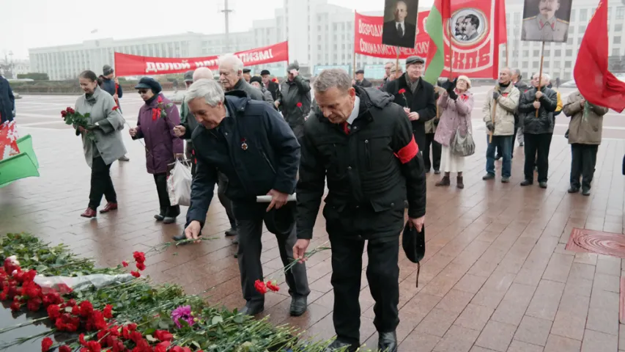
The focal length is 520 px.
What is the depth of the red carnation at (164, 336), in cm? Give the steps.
Endpoints: (153, 334), (173, 336)
Actual size ~ 10.5 cm
Size in pixels = sqrt((173 - 153)**2 + (336 - 334)**2) = 20 px
Distance = focal length * actual size / size in pixels = 520 * 10.5 / 20 = 273.0 cm
